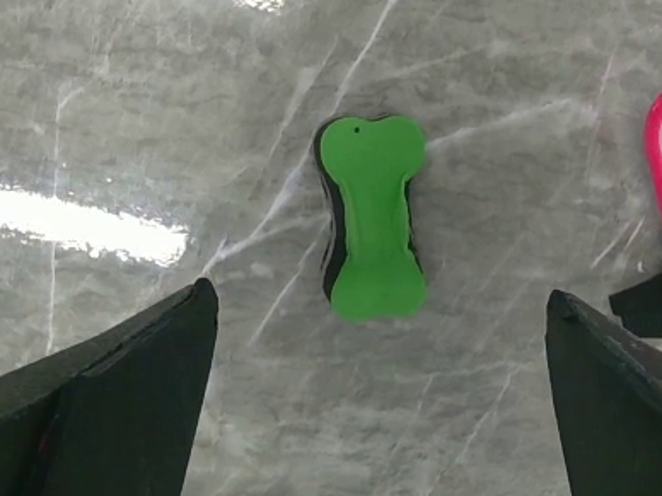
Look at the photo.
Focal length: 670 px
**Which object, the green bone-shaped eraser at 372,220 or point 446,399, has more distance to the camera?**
point 446,399

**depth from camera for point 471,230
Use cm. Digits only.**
26.1

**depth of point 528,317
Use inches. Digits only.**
10.8

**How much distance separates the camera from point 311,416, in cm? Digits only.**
27.8

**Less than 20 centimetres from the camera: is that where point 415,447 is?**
No.

